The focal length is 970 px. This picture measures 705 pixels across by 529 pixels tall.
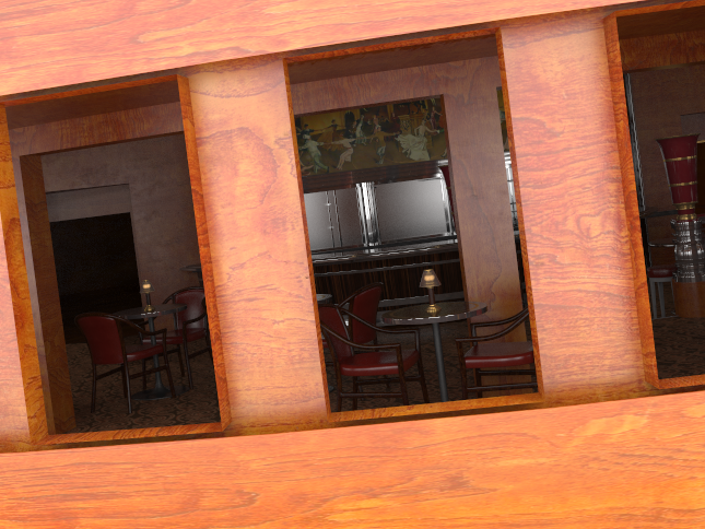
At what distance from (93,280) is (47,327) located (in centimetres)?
2145

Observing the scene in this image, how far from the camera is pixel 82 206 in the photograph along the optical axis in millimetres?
15336

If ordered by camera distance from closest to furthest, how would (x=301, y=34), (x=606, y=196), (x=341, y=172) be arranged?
(x=301, y=34)
(x=606, y=196)
(x=341, y=172)

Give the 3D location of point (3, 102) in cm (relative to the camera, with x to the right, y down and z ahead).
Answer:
(-145, -67, 390)

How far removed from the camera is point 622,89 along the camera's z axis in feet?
12.2

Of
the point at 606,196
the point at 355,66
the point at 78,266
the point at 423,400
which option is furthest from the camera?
the point at 78,266

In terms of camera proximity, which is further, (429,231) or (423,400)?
(429,231)

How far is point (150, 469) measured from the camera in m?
3.88

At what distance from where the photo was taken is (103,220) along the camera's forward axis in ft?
91.7

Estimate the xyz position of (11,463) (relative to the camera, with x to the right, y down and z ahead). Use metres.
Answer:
(-1.41, 0.83, 3.96)

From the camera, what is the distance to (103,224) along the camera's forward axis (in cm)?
2793

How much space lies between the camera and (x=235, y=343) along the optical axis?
4.01 m

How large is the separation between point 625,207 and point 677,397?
2.45 ft

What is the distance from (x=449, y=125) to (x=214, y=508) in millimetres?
3311

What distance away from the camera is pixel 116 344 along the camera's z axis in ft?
24.5

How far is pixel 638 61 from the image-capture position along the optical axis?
6.35m

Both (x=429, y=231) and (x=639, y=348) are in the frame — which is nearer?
(x=639, y=348)

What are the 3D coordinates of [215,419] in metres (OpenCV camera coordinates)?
(-0.98, 1.11, 6.95)

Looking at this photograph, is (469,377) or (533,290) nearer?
(533,290)

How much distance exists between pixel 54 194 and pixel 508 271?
10655mm

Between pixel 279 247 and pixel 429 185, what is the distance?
40.6 ft

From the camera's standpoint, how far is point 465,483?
12.4 ft

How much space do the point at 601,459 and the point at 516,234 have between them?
31.1ft
